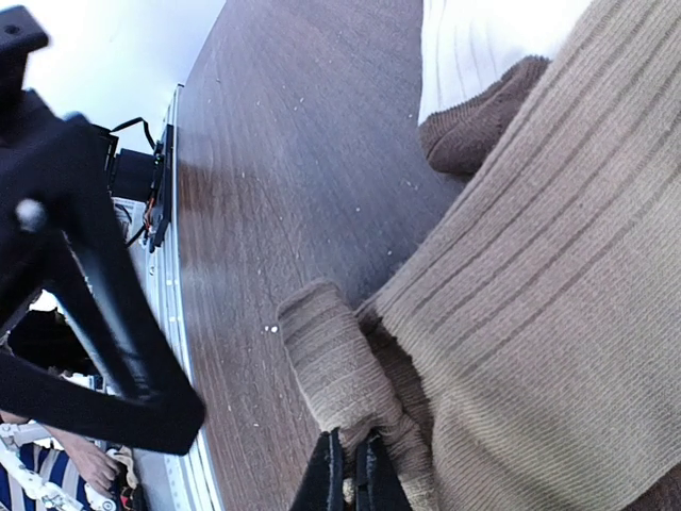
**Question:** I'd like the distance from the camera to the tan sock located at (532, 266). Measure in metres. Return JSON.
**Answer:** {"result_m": 0.067}

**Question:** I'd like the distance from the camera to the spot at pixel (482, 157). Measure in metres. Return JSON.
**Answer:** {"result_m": 0.079}

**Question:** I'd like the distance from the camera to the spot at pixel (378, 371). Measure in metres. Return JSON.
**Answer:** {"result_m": 0.088}

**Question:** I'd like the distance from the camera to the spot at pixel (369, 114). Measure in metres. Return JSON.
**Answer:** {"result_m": 0.125}

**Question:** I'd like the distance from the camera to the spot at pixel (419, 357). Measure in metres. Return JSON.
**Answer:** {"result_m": 0.086}

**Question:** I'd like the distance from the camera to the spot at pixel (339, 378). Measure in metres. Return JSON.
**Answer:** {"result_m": 0.087}

